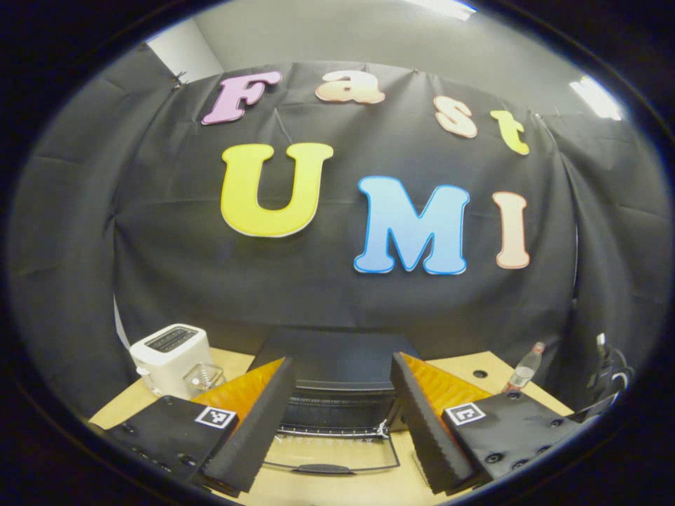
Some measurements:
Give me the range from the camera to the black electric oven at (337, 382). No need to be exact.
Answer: Around 32 cm
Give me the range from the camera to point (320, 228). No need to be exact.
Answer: Around 62 cm
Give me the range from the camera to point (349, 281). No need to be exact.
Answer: Around 63 cm
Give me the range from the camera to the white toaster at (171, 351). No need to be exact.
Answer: Around 36 cm
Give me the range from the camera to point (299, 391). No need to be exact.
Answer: Around 30 cm
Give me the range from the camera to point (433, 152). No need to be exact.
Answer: Around 63 cm
